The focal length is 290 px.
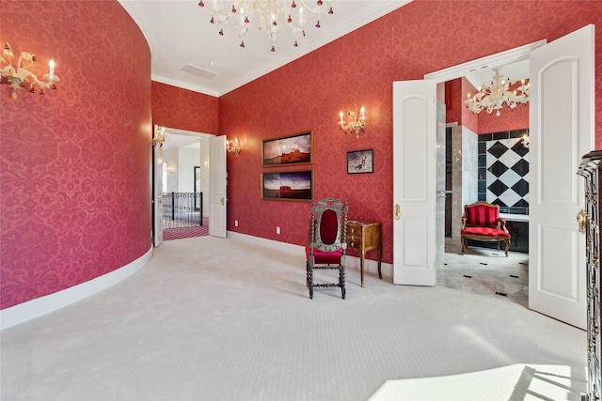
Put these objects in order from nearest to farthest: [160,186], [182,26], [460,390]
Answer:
1. [460,390]
2. [182,26]
3. [160,186]

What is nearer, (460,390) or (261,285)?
(460,390)

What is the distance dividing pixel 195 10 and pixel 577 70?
15.4ft

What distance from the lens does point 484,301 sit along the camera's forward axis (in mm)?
3266

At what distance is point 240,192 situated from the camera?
279 inches

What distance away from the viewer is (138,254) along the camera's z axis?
4527 mm

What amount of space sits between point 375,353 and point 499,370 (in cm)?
85

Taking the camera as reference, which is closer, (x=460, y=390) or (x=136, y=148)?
(x=460, y=390)

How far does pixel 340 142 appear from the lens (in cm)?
484

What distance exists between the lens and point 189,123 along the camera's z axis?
7.18 metres

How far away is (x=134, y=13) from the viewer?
4223 millimetres

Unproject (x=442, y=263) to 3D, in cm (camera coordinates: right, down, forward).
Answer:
(246, 110, 498)

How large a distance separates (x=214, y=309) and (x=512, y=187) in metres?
6.91

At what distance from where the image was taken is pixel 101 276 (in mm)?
3605

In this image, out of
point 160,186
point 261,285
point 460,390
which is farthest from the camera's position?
point 160,186

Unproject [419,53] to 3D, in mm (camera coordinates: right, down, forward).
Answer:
(1605, -1995, 3895)

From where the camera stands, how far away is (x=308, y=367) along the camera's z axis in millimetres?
2061

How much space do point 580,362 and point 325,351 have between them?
6.11ft

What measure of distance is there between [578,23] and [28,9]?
17.5 ft

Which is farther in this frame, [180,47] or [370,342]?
[180,47]

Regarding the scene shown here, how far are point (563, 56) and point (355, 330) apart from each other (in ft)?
10.5

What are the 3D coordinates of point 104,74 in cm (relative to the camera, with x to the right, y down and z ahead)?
(-250, -161, 365)

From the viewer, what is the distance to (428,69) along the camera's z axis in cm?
383
